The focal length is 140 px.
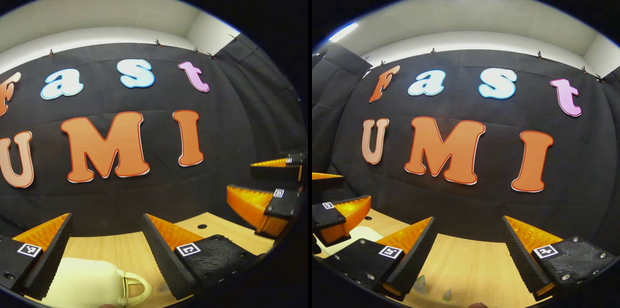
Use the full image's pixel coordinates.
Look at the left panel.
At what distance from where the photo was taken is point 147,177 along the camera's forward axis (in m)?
0.403

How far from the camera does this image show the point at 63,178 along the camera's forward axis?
0.318 metres

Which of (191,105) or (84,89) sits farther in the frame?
(191,105)

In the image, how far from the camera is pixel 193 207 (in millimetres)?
469

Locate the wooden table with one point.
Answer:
(128, 248)

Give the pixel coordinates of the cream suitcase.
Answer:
[86, 280]

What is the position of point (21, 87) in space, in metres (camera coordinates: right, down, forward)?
(-0.432, -0.288, 0.253)

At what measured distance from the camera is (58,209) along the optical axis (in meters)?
0.310

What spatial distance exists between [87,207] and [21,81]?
1.882 ft

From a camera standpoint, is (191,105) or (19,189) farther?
(191,105)

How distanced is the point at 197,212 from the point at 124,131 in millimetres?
432

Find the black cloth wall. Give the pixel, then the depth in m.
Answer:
(107, 201), 0.364 m

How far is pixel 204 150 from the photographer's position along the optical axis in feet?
1.571

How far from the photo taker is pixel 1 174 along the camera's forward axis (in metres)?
0.233

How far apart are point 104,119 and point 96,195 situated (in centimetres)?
25.3

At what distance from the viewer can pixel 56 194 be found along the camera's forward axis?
0.310m

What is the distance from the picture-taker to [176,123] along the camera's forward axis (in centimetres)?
43.5

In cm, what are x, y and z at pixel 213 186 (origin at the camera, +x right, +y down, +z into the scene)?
(25.1, 13.8, 50.2)

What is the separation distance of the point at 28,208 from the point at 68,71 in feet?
1.830
